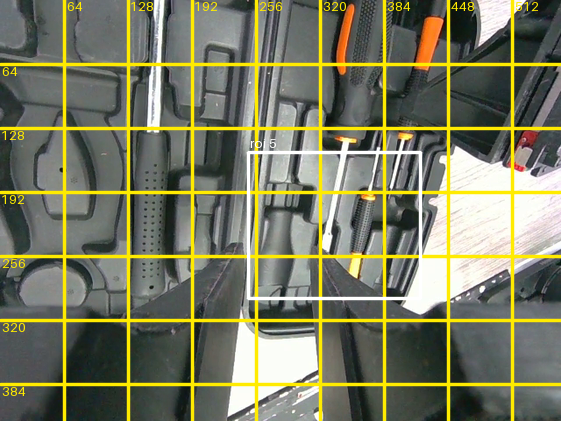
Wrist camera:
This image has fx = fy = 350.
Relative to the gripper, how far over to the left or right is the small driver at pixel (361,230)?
I'd say 6.2 centimetres to the right.
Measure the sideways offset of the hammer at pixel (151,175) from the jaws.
It comes to 7.3 centimetres to the left.
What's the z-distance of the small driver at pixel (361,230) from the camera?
I'd say 25.7 centimetres.
